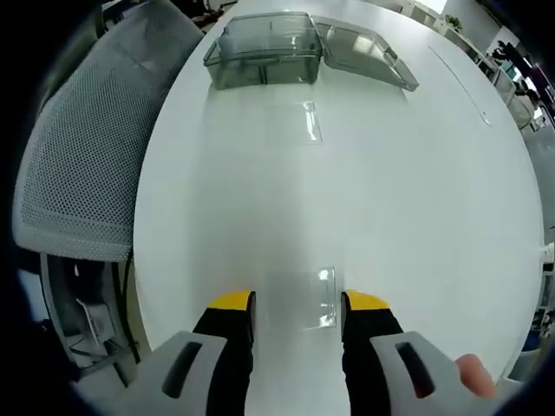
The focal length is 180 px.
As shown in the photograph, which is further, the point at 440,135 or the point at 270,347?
the point at 440,135

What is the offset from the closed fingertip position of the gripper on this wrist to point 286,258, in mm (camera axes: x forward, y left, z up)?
(0, 15, 21)

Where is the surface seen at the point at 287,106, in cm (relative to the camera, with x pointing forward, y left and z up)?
(15.6, 0.5, 10.1)

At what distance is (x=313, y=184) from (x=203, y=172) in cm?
9.3

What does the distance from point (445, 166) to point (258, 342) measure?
25.4 centimetres

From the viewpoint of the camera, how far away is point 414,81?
5.51 inches

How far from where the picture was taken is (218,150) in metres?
0.145

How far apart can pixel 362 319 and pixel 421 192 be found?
13.1 cm

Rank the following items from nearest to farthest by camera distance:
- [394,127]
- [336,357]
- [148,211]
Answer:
[336,357]
[148,211]
[394,127]

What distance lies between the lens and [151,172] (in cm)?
14.1

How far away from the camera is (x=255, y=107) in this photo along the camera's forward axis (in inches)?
6.13

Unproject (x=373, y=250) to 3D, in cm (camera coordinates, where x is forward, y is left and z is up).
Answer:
(13.0, -6.3, -3.1)

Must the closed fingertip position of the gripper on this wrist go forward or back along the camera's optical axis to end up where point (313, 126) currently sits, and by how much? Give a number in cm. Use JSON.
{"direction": "forward", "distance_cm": 2.4}

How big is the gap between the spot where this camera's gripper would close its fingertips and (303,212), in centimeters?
5.4

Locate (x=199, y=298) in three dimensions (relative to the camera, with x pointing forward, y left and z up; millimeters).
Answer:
(120, 74, -70)

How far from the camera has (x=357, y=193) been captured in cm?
13.9

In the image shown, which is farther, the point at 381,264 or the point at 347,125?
the point at 347,125

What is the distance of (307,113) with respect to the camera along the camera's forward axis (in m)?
0.154

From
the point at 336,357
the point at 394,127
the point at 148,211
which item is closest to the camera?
the point at 336,357

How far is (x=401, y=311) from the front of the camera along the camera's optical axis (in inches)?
4.68

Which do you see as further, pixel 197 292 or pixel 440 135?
pixel 440 135

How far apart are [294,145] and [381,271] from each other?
4.94 inches

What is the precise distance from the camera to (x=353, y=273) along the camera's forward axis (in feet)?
0.414

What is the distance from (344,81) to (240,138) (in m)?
0.140

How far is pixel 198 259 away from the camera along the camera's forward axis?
0.414ft

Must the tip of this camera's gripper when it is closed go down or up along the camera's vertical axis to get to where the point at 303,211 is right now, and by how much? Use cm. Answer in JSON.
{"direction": "up", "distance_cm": 5.4}

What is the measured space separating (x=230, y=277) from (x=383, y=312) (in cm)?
10.6
